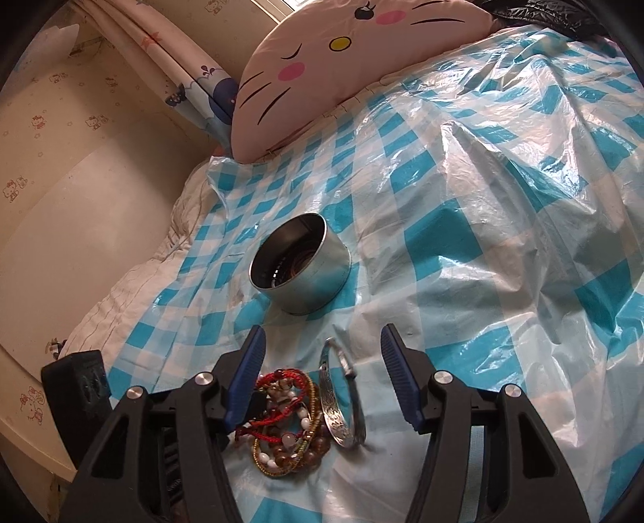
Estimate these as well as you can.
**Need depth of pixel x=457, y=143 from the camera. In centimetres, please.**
20.1 centimetres

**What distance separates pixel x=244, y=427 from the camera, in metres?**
0.156 metres

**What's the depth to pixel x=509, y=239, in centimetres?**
13.2 centimetres

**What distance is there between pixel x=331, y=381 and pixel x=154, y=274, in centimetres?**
56.3 centimetres

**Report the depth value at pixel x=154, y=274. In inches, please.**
20.5 inches

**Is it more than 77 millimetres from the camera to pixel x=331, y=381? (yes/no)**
yes

